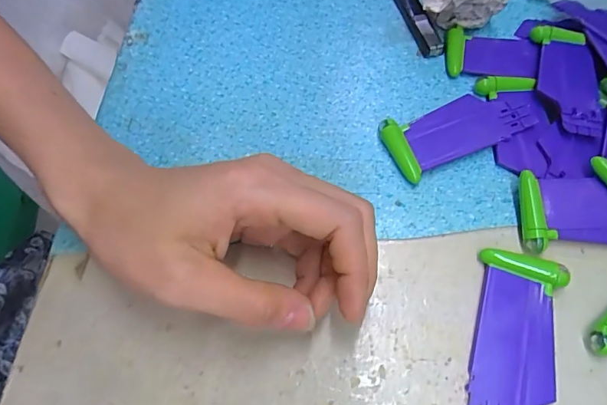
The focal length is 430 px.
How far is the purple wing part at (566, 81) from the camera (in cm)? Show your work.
Edges: (557, 26), (574, 134)
Physical span ≈ 7.1 cm
Span in the image = sqrt((574 - 557)^2 + (134 - 26)^2) = 109 px
Distance from the camera = focal length * physical span / span in the image = 430 * 7.1 / 109 = 28.0 cm
